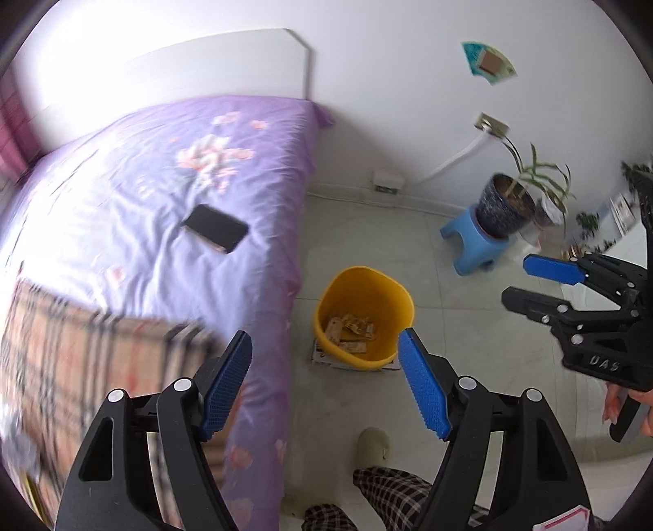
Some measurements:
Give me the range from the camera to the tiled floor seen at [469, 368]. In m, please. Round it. 0.85m.
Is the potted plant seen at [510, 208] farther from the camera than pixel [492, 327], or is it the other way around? Pixel [492, 327].
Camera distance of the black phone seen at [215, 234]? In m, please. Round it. 0.48m.
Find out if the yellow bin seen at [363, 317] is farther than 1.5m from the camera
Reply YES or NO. NO.
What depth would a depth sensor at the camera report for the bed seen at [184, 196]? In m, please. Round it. 0.53m.
